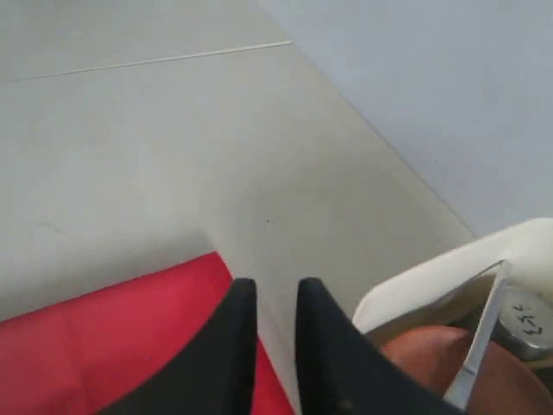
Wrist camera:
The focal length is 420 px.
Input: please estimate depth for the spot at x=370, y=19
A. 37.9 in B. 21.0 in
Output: B
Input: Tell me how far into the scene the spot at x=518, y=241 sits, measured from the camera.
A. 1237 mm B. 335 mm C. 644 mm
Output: B
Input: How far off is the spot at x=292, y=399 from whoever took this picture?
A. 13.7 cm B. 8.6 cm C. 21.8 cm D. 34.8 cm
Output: D
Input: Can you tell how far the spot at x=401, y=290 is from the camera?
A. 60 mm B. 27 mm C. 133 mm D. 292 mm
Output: D
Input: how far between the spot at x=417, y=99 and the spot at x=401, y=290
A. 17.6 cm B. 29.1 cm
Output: B
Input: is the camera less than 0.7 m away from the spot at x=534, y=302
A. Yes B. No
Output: A
